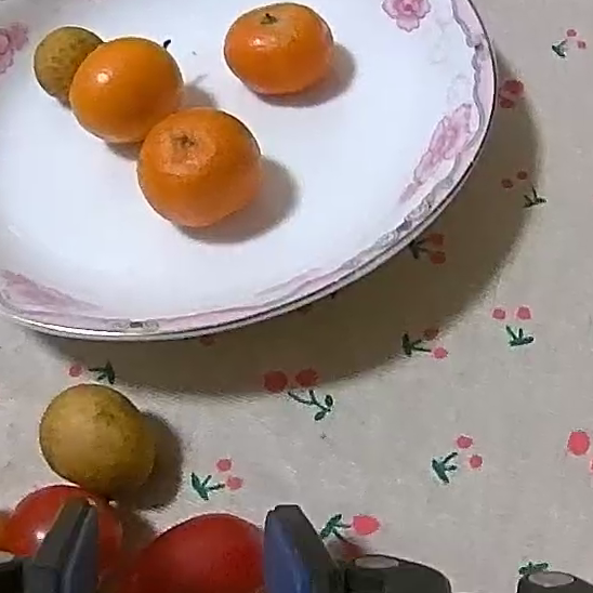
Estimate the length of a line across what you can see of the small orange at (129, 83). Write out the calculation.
Physical span ≈ 3.5 cm
Endpoints: (81, 125), (166, 51)
Span in the image = √((166 - 81)² + (125 - 51)²) = 113 px
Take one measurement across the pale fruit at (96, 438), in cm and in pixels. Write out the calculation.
Physical span ≈ 3.0 cm
Endpoints: (44, 412), (153, 466)
Span in the image = √((153 - 44)² + (466 - 412)²) = 122 px
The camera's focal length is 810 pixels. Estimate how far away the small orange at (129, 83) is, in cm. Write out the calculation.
Distance = focal length · physical span / span in the image = 810 · 3.5 / 113 = 25.1 cm
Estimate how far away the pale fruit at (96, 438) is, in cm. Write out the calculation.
Distance = focal length · physical span / span in the image = 810 · 3.0 / 122 = 19.9 cm
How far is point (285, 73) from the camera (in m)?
0.24
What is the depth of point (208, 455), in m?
0.21
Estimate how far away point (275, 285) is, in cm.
20.9
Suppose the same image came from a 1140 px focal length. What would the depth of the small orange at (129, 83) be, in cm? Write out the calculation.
Distance = focal length · physical span / span in the image = 1140 · 3.5 / 113 = 35.3 cm
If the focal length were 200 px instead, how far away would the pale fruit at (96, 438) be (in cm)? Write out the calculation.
Distance = focal length · physical span / span in the image = 200 · 3.0 / 122 = 4.9 cm
